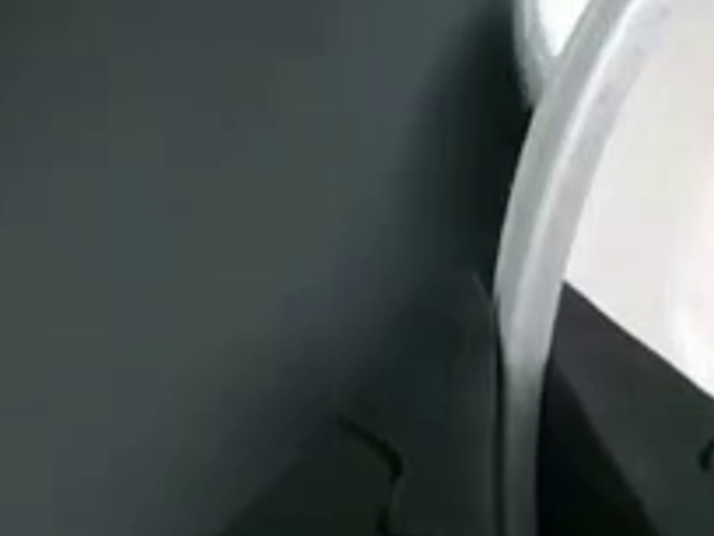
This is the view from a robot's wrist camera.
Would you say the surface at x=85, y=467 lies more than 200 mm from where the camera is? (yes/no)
yes
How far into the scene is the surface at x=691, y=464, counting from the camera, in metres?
0.070 m
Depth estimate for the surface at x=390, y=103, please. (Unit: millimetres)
344 mm
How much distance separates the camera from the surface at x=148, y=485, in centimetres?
32.4 cm
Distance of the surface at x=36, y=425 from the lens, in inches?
12.7 in
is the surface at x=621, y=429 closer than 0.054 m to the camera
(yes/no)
no
